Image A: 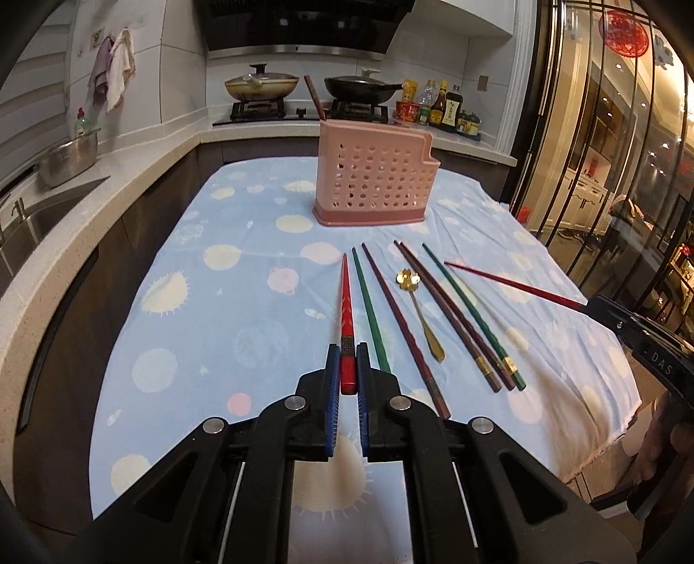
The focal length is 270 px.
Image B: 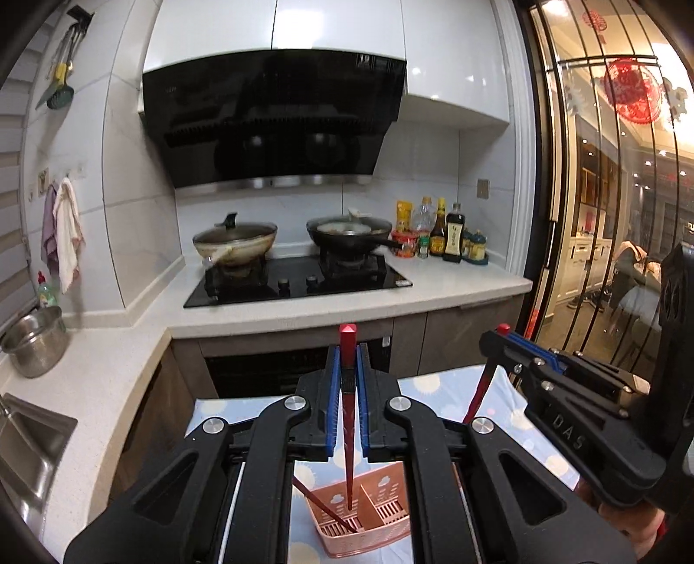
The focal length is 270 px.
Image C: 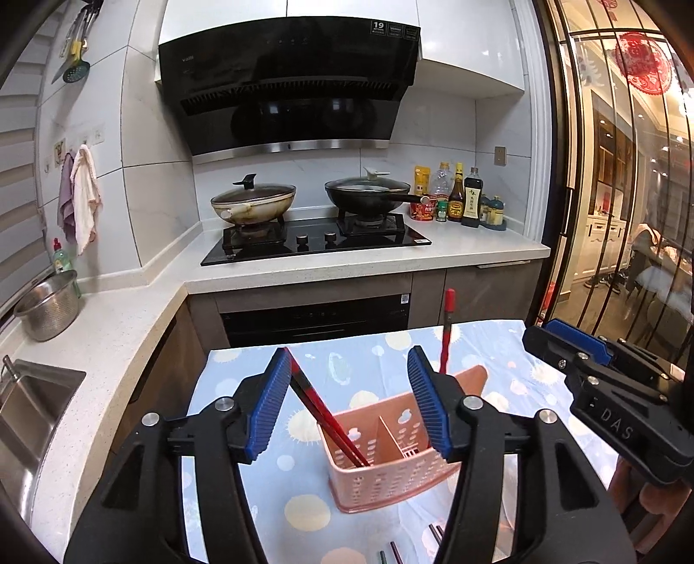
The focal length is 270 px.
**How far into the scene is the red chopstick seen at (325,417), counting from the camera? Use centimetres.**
about 20.2 cm

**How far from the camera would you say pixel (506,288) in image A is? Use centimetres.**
about 32.2 cm

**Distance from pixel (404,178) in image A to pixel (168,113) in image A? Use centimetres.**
about 88.6 cm

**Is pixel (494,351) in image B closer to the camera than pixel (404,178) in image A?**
yes

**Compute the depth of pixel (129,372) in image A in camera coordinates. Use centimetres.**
about 16.9 cm

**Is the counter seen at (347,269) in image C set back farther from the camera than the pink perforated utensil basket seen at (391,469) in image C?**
yes

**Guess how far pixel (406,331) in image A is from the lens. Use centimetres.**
about 24.6 cm

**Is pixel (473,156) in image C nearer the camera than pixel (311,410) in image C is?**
no

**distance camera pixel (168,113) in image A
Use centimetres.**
about 63.9 cm

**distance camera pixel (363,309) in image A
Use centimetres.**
about 26.6 cm

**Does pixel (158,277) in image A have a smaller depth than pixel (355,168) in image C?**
yes

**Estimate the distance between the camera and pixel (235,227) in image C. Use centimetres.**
about 89.3 cm

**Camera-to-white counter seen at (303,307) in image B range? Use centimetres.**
about 74.7 cm

